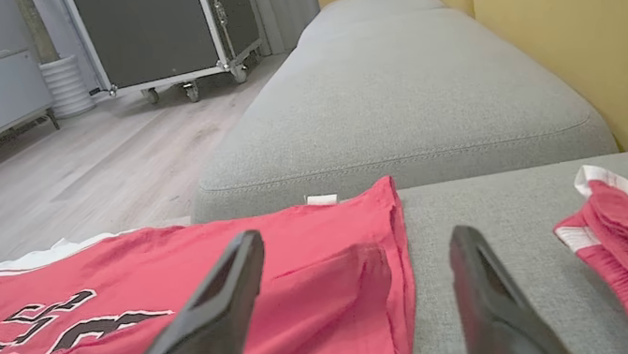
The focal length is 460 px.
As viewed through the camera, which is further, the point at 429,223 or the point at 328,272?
the point at 429,223

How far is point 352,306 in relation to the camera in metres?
0.228

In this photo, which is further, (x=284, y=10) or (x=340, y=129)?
(x=284, y=10)

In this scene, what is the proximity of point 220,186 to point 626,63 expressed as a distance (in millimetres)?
522

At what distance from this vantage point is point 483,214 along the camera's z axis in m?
0.318

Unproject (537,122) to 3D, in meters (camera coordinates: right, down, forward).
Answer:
(0.267, -0.066, 0.535)

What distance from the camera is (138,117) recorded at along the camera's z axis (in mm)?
2718

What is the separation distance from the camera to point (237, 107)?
238.2cm

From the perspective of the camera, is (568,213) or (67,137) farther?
(67,137)

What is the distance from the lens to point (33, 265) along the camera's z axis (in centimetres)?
43.9

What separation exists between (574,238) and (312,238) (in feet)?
0.562

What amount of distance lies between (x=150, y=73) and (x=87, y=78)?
123.3cm

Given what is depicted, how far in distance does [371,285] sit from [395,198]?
0.423 ft

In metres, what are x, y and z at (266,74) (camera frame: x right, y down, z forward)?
(-0.295, -0.640, 2.972)

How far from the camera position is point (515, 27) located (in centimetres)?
98.3

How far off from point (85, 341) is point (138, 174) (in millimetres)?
1614

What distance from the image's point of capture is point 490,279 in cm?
8.9

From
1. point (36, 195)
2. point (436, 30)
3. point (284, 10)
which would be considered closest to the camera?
point (436, 30)

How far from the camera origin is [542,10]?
0.798 meters

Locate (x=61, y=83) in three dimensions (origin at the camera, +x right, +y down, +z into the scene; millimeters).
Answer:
(-1612, -592, 3103)

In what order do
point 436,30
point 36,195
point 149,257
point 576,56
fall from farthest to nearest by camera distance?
point 36,195 > point 436,30 > point 576,56 > point 149,257

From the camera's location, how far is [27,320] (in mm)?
321

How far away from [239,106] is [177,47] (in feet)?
1.771
